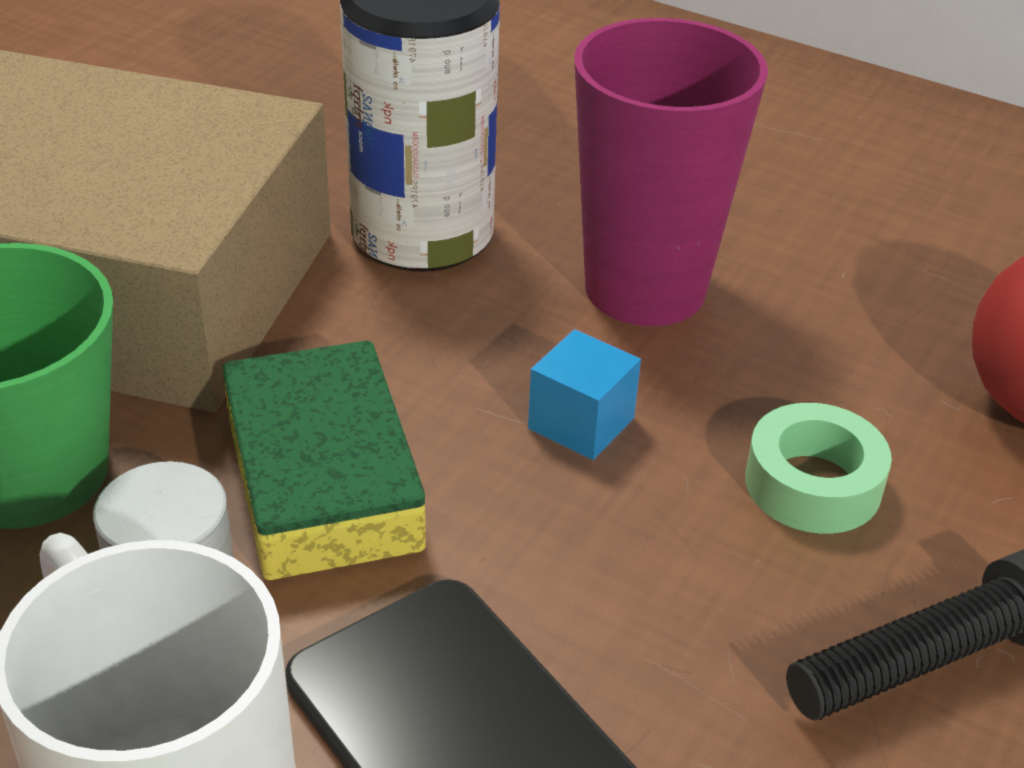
How far away from the viewer does the mug at (x=145, y=662) sit?
A) 17.5 inches
B) 80.4 inches
C) 37.5 inches
D) 172.5 inches
A
Tell me how far into the scene the can at (x=421, y=128) sits, measured from the camera.
A) 14.2 inches
B) 23.8 inches
C) 39.8 inches
B
quick q: the cup at (x=660, y=159) farther from cam than pixel (x=175, y=614)?
A) Yes
B) No
A
Quick one: the sponge at (x=323, y=460) nearer the lens than pixel (x=597, y=49)?
A) No
B) Yes
B
the depth at pixel (x=837, y=438)?
A) 15.0 inches
B) 32.7 inches
C) 22.1 inches
C
